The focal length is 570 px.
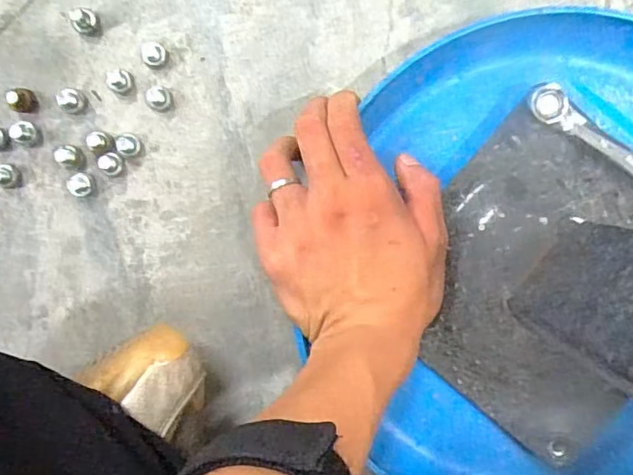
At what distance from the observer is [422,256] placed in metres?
0.290

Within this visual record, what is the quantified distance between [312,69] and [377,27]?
0.148 ft

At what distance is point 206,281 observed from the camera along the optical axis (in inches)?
13.64

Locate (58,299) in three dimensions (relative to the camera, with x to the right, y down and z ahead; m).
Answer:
(-0.159, 0.038, 0.345)

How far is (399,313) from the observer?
0.286m

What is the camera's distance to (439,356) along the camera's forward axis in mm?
330

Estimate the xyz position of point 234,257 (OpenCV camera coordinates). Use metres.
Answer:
(-0.050, 0.012, 0.345)

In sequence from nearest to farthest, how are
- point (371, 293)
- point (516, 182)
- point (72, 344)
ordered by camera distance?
point (371, 293), point (516, 182), point (72, 344)

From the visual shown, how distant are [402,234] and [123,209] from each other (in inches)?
6.71

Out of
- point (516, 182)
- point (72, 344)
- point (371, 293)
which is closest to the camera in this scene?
point (371, 293)

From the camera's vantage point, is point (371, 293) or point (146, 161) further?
point (146, 161)

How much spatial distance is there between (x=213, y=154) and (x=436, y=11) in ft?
0.514

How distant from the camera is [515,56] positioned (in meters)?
0.325

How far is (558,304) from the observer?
0.260m

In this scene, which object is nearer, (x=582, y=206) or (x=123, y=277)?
(x=582, y=206)

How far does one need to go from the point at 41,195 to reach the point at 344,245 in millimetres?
190

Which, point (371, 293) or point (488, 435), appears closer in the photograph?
point (371, 293)

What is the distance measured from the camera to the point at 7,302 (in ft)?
1.128

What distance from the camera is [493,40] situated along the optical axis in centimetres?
31.9

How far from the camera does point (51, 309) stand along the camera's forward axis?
0.346 m

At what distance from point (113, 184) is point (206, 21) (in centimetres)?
11.1

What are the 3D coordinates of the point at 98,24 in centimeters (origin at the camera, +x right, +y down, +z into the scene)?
(-12.7, -12.4, 32.9)

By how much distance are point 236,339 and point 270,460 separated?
16.0cm
